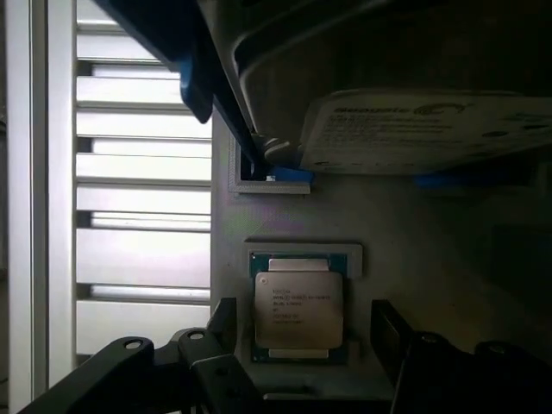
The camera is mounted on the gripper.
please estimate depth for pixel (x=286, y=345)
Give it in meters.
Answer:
Roughly 0.163 meters.
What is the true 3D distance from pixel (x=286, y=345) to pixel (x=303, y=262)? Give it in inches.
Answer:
Best guess: 1.6 inches.
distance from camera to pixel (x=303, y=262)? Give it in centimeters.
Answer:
Maybe 16.4 centimeters.
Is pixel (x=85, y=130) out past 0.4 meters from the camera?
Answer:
No
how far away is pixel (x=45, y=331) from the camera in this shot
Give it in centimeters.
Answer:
It's roughly 18.8 centimeters from the lens.
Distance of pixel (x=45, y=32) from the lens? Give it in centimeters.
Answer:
Depth: 18.2 centimeters.
